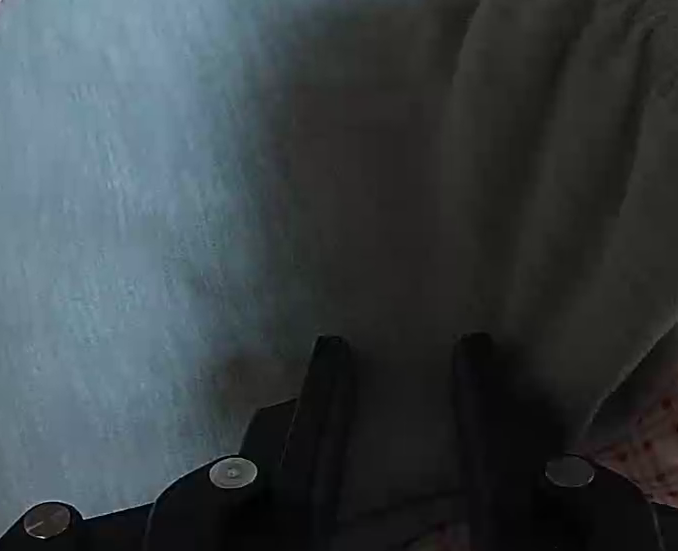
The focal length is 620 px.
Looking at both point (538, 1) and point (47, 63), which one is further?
point (47, 63)

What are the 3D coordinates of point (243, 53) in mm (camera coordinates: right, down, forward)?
(-22, -48, 129)

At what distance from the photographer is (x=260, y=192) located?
121mm

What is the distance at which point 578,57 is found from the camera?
9.7 centimetres

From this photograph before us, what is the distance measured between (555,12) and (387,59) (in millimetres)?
35

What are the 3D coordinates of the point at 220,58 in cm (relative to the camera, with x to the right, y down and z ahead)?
(-2.8, -4.8, 13.1)

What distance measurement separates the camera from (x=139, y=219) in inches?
5.16

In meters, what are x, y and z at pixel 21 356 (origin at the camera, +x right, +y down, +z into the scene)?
(-0.077, 0.021, 0.134)

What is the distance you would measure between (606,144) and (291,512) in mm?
75

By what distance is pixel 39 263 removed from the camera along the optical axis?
13.9 cm

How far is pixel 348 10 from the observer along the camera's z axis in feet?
0.40

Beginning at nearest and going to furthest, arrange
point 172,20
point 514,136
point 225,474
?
point 225,474 → point 514,136 → point 172,20

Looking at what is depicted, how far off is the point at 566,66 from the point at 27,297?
0.427 ft

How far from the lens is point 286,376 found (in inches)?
4.36

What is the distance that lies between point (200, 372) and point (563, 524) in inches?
2.85

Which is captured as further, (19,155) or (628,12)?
(19,155)

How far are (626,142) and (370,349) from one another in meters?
0.06

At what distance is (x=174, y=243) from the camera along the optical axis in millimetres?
126

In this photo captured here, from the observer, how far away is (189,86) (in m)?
0.13

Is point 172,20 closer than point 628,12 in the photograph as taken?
No

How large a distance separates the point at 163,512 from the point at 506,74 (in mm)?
90

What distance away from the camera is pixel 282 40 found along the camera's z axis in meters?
0.13

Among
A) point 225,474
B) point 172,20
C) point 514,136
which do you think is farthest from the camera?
point 172,20
